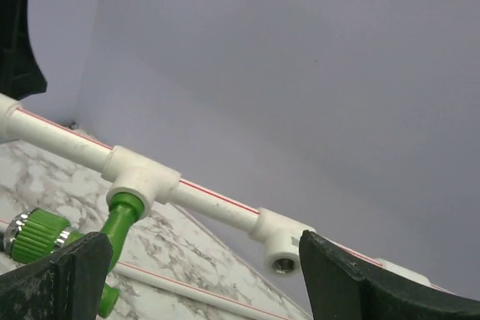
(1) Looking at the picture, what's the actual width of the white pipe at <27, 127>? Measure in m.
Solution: 0.023
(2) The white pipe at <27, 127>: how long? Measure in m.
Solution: 0.084
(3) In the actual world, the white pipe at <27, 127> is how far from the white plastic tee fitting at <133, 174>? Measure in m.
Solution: 0.098
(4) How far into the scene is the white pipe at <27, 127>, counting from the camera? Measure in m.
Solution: 0.272
